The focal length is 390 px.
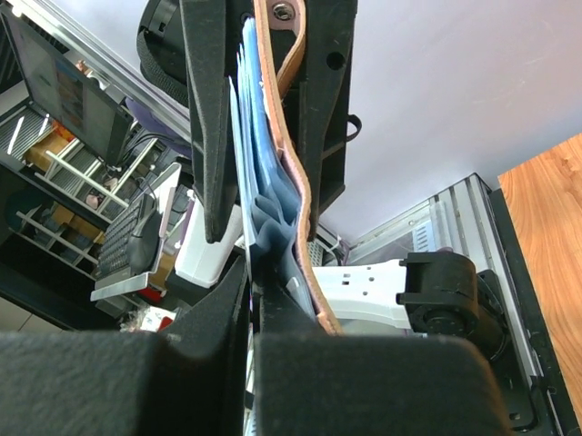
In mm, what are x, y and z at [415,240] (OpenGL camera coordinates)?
(214, -38, -688)

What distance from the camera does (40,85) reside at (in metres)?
0.624

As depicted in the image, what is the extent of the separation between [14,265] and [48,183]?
902 millimetres

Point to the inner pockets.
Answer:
(257, 136)

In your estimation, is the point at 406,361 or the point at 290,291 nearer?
the point at 406,361

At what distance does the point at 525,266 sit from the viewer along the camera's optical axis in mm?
519

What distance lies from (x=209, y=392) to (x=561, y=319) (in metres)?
0.495

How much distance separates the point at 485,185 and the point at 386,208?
0.172 m

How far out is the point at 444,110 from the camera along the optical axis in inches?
24.06

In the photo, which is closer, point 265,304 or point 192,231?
point 265,304

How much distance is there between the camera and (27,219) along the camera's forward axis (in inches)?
159.50

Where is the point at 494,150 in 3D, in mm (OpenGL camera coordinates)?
(325, 109, -639)

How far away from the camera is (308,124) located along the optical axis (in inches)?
6.05

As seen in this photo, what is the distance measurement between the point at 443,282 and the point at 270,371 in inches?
15.81

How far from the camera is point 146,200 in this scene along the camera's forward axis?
64.7cm

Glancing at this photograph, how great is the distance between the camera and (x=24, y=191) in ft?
13.495

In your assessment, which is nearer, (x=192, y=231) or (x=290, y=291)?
(x=290, y=291)

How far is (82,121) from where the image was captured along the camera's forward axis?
65.3 cm
